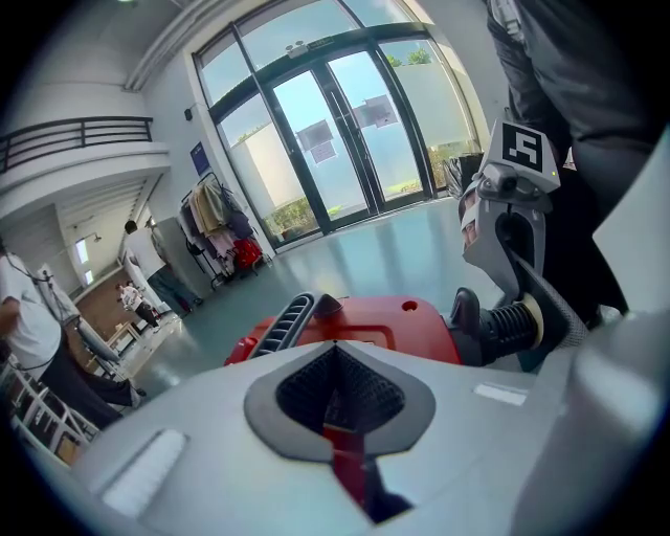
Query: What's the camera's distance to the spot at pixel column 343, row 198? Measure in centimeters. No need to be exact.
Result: 213 centimeters
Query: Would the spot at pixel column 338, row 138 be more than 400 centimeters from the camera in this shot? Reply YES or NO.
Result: NO
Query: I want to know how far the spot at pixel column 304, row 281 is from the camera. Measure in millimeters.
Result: 1394 millimeters
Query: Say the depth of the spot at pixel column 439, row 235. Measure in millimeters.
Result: 1168 millimeters
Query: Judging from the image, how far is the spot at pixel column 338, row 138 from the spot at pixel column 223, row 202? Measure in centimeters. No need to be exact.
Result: 171 centimeters
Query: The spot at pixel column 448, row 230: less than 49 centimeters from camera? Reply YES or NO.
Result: NO
